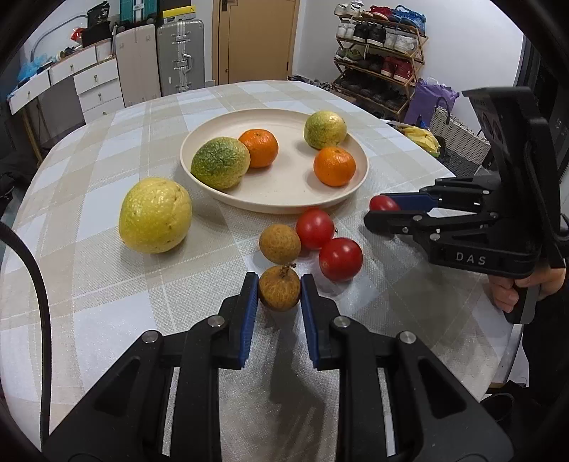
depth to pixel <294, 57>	260.8 centimeters
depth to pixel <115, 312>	13.3 centimeters
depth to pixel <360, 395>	4.2 centimeters
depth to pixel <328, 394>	11.4 centimeters
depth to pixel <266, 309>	15.5 centimeters
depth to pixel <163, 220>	14.4 centimeters
